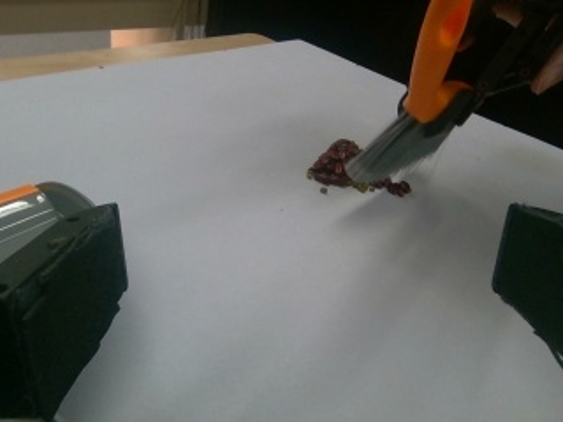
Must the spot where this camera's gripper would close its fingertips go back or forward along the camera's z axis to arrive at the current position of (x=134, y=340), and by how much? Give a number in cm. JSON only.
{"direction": "forward", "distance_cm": 6.9}

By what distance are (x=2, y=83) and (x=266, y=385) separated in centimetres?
36.6

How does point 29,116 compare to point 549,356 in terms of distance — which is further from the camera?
point 29,116

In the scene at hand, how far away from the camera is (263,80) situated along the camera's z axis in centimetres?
50.5

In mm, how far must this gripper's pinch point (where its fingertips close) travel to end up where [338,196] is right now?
214

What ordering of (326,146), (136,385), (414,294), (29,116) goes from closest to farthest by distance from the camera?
(136,385), (414,294), (29,116), (326,146)

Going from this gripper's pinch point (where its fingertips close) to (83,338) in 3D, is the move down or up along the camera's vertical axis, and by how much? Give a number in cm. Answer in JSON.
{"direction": "down", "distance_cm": 2.2}

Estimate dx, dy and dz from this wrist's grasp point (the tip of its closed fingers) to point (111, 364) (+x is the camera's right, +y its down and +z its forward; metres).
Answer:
(-0.083, 0.068, 0.057)

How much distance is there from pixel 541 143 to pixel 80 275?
630 millimetres

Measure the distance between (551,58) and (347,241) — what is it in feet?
0.53

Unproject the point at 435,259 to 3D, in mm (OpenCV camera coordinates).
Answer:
(112, 35, 283)

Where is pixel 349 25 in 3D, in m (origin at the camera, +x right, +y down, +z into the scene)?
(0.187, -0.515, 1.063)

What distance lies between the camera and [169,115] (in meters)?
0.37

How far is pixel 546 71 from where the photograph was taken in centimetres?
22.3

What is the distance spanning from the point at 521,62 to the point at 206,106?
0.926ft

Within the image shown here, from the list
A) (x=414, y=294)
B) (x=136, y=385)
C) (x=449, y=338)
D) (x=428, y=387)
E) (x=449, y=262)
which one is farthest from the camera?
(x=449, y=262)

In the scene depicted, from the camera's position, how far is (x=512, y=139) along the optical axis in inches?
20.74

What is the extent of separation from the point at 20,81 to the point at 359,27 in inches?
35.66

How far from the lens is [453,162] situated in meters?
0.42

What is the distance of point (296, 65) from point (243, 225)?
0.40m

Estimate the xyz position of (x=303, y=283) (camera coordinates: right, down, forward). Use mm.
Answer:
(13, 45, 235)

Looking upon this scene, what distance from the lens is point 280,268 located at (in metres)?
0.24

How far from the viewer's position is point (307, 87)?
51.7 centimetres

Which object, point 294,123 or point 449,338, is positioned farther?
point 294,123

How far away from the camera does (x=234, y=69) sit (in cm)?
51.5

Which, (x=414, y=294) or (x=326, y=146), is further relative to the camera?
(x=326, y=146)

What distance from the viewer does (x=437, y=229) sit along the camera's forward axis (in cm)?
31.5
